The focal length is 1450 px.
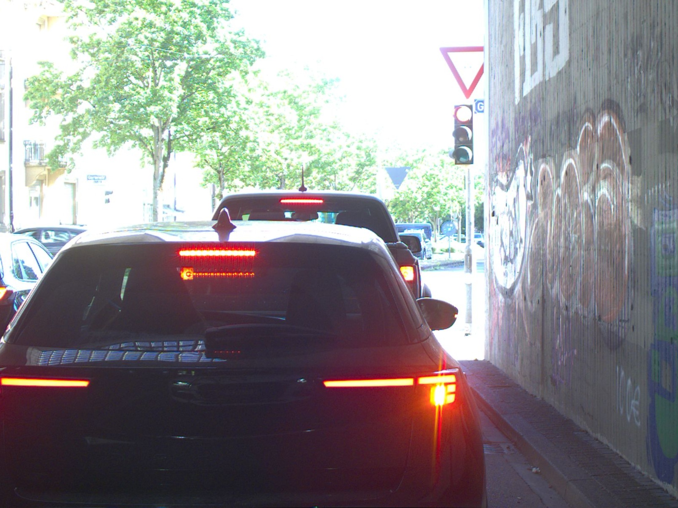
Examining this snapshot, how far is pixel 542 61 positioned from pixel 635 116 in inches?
155

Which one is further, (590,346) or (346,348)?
(590,346)

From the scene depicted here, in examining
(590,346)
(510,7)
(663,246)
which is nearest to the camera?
(663,246)

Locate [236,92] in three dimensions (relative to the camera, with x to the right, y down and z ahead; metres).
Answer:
(-3.94, -6.17, 55.83)

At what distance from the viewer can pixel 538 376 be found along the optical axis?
1275cm

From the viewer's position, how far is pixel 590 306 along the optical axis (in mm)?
10339

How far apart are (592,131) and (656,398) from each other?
2.58m

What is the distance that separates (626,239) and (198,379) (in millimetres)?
5396

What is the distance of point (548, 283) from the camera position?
40.3 feet

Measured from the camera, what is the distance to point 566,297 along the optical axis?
37.1ft

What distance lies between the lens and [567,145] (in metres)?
11.4

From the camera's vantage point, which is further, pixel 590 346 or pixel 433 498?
pixel 590 346

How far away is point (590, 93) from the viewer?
34.0ft

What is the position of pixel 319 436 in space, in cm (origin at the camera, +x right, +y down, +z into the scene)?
(-6, 54, 430)

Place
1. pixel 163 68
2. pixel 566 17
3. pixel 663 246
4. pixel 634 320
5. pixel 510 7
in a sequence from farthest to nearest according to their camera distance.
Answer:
pixel 163 68, pixel 510 7, pixel 566 17, pixel 634 320, pixel 663 246

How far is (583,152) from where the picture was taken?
1053 cm

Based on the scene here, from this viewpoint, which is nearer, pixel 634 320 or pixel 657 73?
pixel 657 73

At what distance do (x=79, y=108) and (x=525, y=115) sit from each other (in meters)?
47.4

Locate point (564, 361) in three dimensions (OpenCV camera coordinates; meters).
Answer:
(1.79, 0.85, 11.47)

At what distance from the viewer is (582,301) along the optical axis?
10717 millimetres

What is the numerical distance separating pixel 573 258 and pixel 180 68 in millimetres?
44119

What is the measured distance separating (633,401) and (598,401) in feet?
4.16

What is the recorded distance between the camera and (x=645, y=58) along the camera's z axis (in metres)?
8.49
